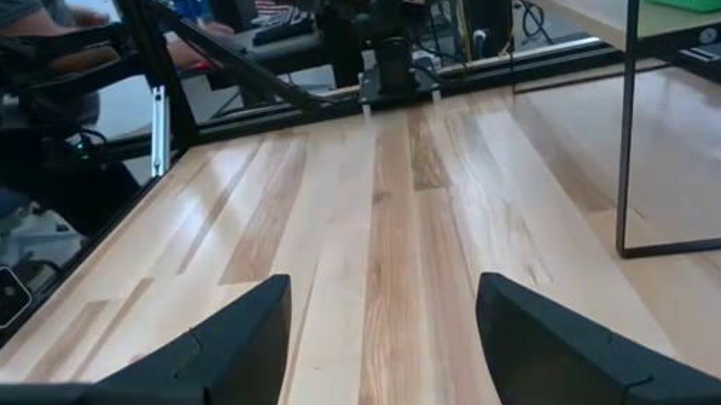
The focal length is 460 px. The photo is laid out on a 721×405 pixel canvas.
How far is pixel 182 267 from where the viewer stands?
443mm

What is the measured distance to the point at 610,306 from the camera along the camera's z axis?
29.2 cm

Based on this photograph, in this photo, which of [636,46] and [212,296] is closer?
[636,46]

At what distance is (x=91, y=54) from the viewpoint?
704 millimetres

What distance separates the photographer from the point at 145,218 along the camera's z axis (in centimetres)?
56.8

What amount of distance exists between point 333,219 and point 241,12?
141.6 cm

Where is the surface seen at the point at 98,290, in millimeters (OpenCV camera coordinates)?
(-256, 86, 438)

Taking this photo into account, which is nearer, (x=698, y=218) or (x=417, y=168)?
(x=698, y=218)

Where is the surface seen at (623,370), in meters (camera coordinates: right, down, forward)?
(0.036, 0.023, 0.064)

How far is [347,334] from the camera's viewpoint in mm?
321

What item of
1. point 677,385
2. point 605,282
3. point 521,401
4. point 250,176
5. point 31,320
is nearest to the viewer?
point 677,385

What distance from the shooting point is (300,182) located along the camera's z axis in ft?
1.84

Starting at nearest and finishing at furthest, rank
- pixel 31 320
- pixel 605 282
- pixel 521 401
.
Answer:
1. pixel 521 401
2. pixel 605 282
3. pixel 31 320

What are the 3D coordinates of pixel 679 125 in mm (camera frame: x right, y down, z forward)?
(318, -77, 474)

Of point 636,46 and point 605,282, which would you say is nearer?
point 636,46

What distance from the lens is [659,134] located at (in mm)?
469

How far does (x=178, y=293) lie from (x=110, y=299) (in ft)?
0.24

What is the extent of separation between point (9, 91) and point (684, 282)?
829 millimetres

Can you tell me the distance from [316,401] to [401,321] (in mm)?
80

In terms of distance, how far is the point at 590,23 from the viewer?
331 millimetres

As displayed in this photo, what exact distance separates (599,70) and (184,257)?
1.986 feet

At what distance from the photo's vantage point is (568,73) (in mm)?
687

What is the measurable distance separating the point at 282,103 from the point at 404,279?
518 millimetres
